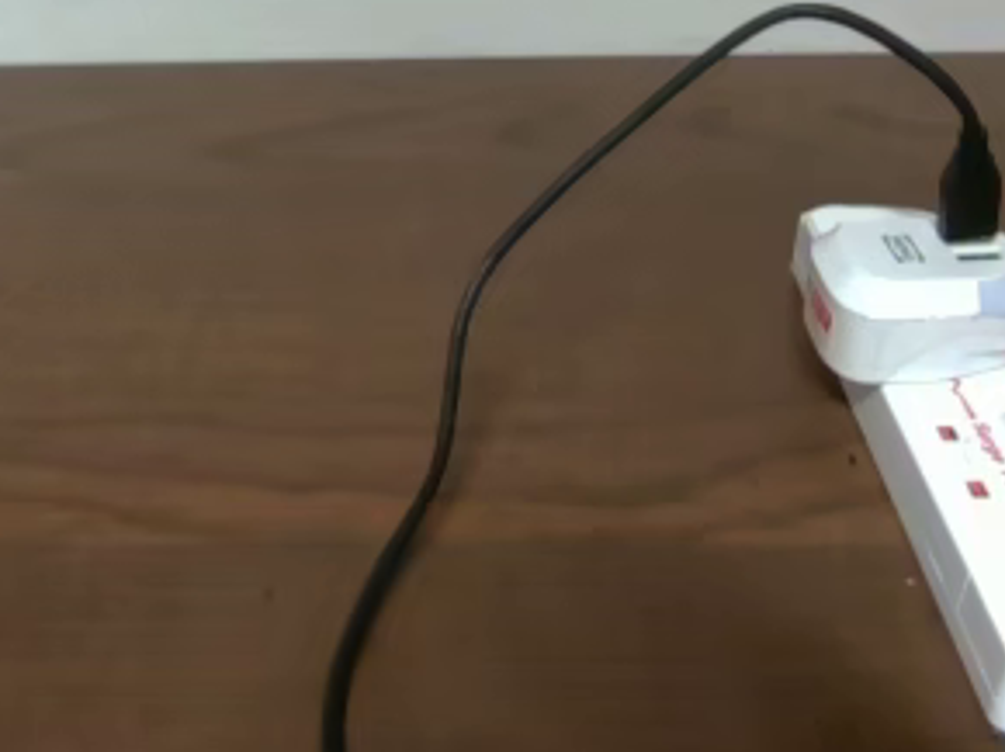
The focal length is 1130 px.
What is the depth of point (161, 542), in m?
0.323
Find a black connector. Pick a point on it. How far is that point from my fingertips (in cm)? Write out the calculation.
Where the fingertips would meet: at (469, 647), depth ≈ 9.5 cm
Black connector: at (972, 188), depth ≈ 33.3 cm
Forward = object depth − fingertip depth = 33.3 − 9.5 = 23.8 cm
Right of the fingertips ≈ 14.9 cm
Down from the fingertips ≈ -4.8 cm
Straight-line distance = √(forward² + right² + down²) = √(23.8² + 14.9² + (-4.8)²) = 28.5 cm
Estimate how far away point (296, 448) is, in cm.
35.4
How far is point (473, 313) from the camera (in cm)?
41.5
